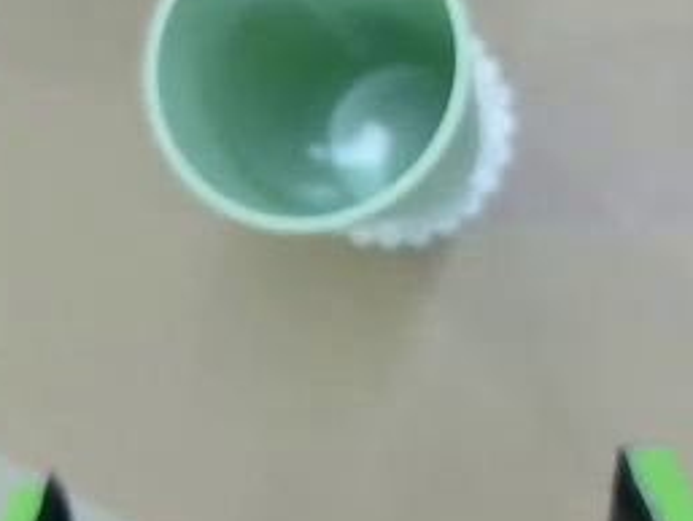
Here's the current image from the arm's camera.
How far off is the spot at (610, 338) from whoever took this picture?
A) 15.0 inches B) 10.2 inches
A
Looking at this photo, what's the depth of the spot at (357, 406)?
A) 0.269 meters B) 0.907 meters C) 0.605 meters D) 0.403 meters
D
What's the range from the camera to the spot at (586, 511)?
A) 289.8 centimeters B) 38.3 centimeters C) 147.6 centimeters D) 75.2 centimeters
B
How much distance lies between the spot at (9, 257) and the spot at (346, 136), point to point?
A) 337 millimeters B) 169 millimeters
B
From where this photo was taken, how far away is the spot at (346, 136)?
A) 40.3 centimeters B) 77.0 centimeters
A
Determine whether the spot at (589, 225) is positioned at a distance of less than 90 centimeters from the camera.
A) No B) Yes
B
